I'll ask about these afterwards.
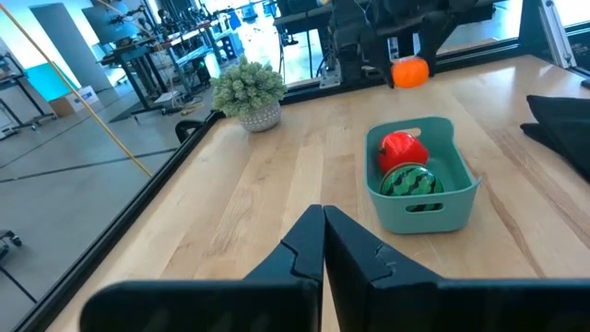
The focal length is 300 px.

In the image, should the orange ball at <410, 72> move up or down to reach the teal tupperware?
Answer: Down
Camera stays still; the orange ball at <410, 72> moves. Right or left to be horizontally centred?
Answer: Left
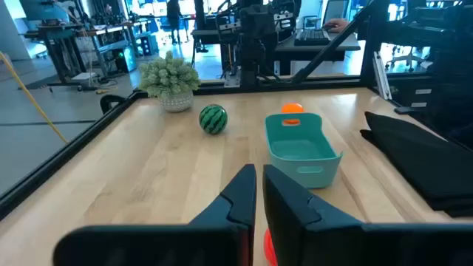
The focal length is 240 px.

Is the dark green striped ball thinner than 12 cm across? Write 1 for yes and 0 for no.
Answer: 1
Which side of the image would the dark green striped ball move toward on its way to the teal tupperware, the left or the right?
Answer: Right
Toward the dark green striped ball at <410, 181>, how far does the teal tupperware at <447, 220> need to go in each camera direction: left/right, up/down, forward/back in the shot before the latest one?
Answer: 3.4 cm to the left, then 3.7 cm up, then 0.6 cm forward
